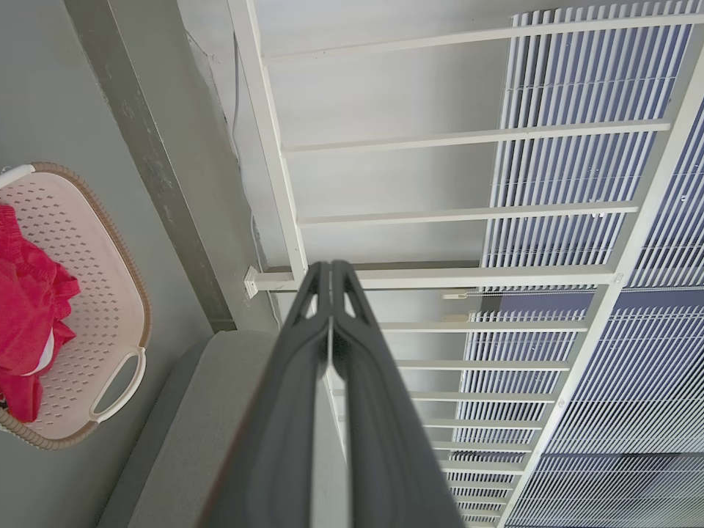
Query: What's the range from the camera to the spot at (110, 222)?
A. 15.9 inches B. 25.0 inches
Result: A.
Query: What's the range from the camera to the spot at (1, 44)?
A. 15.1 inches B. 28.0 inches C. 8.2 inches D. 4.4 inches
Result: A.
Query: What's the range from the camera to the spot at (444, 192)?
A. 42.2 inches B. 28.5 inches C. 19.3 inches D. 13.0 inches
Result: A.
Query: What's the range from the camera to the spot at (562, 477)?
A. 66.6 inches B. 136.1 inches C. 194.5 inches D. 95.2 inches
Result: A.
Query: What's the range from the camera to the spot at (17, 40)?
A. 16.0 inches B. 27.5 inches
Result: A.
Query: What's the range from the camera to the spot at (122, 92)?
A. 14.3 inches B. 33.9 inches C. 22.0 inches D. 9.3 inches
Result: C.
